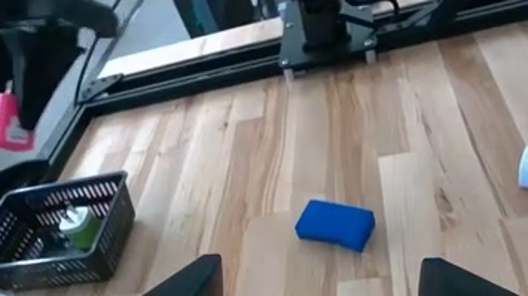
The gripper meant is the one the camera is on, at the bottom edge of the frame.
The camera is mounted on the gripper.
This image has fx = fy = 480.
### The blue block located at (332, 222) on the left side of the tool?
no

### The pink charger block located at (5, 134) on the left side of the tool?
yes

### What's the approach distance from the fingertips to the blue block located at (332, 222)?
Something like 28.6 cm.

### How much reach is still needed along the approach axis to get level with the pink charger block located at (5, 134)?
27.6 cm from the fingertips.

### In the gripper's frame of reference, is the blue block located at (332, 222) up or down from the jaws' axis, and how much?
Move the gripper 10.0 cm down.

